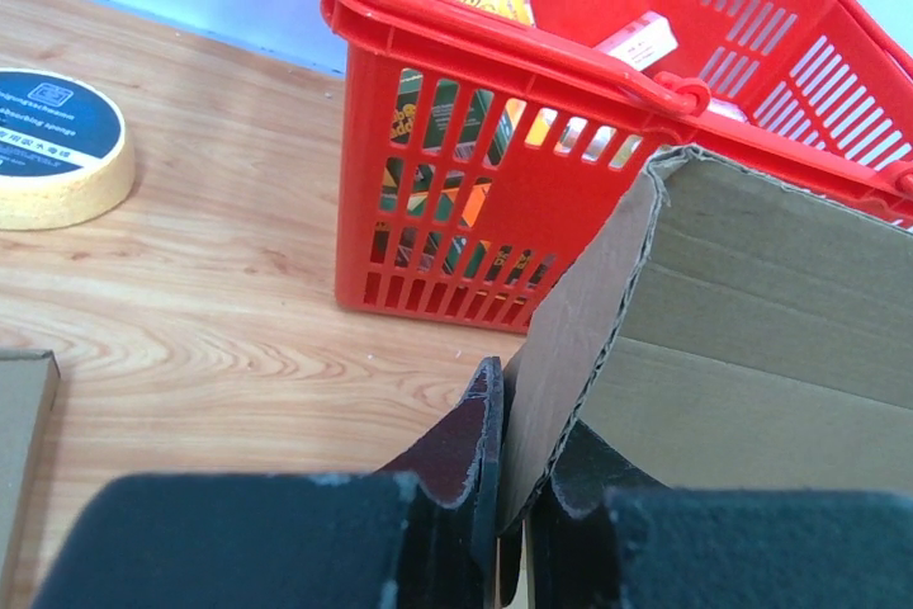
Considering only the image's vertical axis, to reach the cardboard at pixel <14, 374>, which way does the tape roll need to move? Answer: Down
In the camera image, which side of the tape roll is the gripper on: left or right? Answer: Right
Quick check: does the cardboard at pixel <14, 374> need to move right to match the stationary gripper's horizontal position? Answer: Yes
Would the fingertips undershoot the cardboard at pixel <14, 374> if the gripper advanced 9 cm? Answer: No
